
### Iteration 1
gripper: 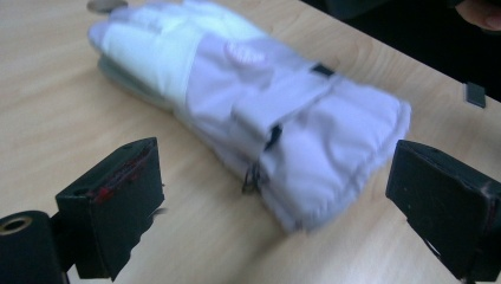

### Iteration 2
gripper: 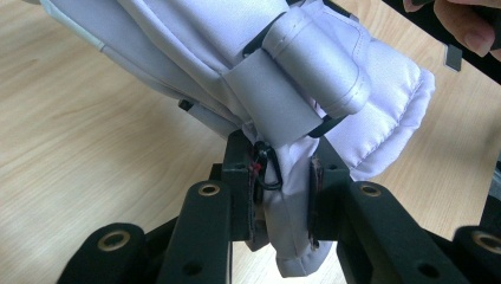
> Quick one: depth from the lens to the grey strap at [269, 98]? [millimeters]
approx. 77 millimeters
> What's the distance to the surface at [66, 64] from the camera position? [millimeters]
approx. 230 millimeters
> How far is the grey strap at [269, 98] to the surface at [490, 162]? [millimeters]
approx. 343 millimeters
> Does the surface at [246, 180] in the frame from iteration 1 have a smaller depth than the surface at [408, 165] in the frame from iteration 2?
yes
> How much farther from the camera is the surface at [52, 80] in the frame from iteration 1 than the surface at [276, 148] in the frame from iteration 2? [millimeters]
161 millimeters
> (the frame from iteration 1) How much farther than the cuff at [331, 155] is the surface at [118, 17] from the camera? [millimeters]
approx. 71 millimeters
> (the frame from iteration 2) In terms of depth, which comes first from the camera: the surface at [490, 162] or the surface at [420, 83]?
the surface at [420, 83]
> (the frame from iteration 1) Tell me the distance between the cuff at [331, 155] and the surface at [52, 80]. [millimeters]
approx. 263 millimeters
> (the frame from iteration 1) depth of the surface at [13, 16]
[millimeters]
approx. 298 millimeters
